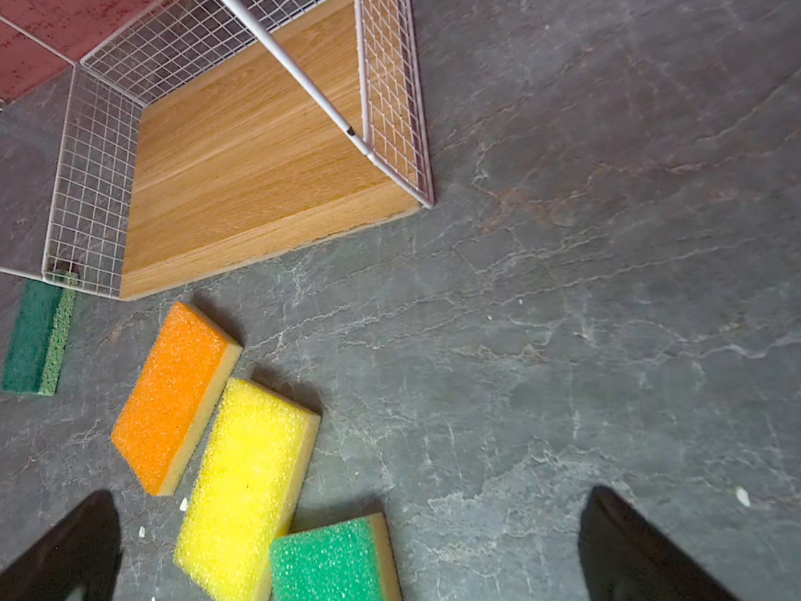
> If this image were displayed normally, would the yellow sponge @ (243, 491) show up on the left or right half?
Left
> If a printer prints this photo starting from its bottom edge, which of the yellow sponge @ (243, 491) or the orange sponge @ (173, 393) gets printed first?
The yellow sponge
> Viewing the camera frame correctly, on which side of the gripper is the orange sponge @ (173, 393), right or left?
Left
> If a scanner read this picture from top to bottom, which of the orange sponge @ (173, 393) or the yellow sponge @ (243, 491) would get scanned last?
The yellow sponge
